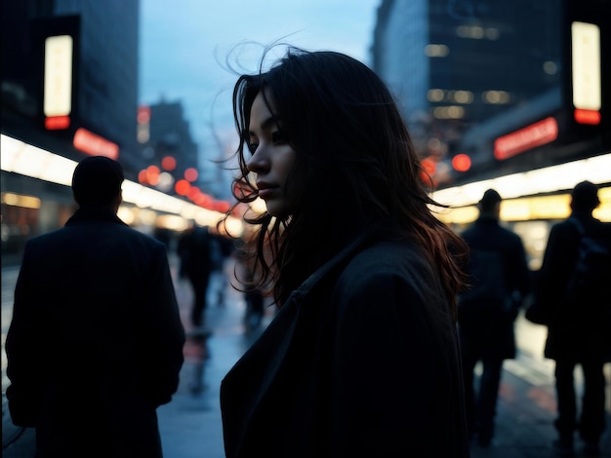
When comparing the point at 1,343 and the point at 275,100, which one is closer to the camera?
the point at 275,100

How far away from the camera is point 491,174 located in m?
12.4

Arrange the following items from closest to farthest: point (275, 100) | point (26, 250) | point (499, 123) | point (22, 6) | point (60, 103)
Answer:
point (275, 100), point (26, 250), point (60, 103), point (22, 6), point (499, 123)

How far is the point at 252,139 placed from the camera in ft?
4.47

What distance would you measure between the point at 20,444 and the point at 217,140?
3052mm

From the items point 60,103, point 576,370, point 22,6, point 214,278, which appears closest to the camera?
point 576,370

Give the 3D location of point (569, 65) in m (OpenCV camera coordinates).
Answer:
(4.85, -3.00, 9.32)

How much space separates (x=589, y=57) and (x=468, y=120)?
58149 mm

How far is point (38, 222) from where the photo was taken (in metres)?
6.37

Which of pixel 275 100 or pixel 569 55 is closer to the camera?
pixel 275 100

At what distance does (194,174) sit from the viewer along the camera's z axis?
219 feet

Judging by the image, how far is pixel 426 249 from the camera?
1.17 metres

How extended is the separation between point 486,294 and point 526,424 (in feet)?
4.81

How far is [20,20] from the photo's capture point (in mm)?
18750

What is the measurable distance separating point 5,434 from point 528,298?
456 inches

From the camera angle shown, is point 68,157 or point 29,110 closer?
point 68,157

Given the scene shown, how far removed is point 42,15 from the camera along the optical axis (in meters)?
19.2

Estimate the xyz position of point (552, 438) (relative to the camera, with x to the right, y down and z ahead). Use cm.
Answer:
(219, 186, 450)

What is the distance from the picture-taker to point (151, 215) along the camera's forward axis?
78.1 feet

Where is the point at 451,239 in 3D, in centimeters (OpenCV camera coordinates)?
(43, 3, 150)

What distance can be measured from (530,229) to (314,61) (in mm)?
12162

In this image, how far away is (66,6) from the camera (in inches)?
794

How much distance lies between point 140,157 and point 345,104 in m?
63.0
